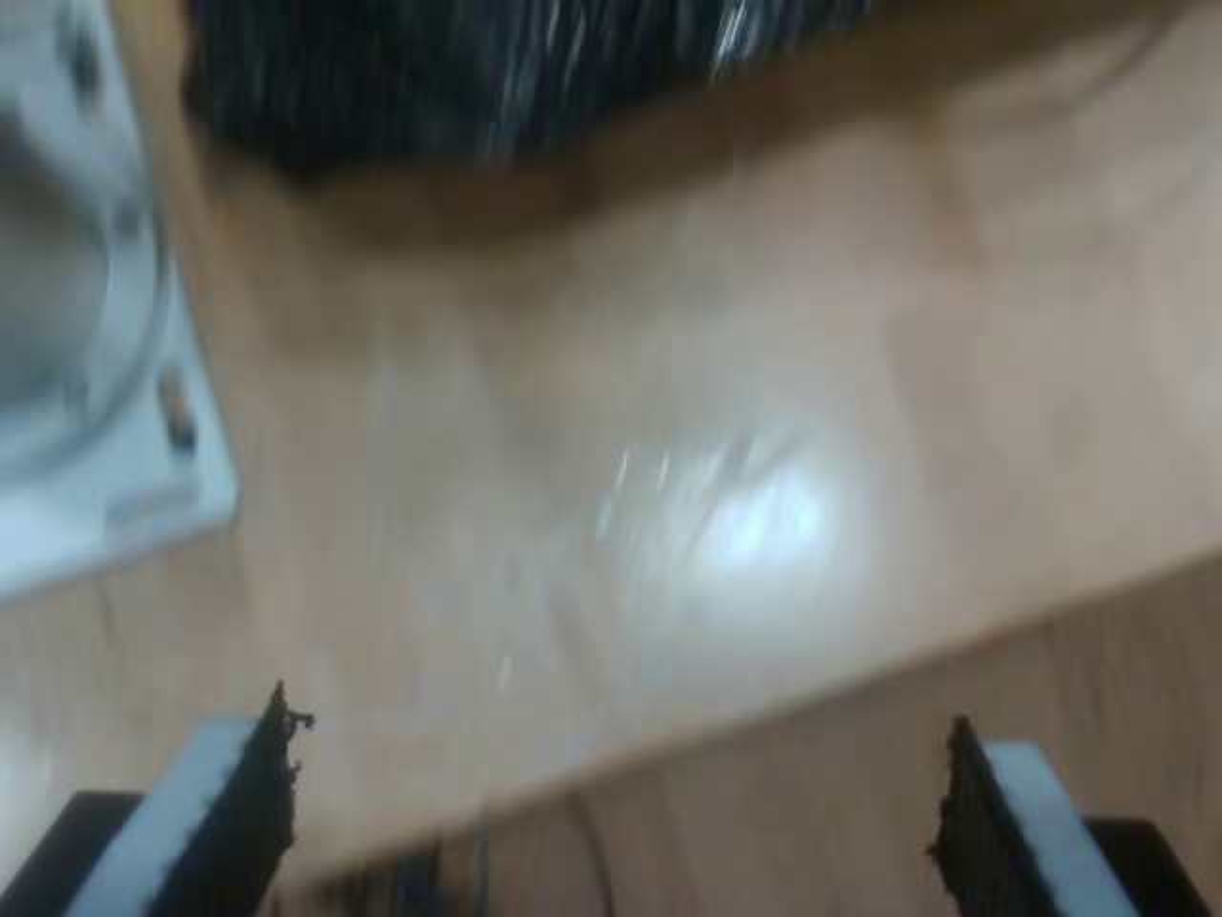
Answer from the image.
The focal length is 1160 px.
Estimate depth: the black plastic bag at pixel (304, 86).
~336 mm.

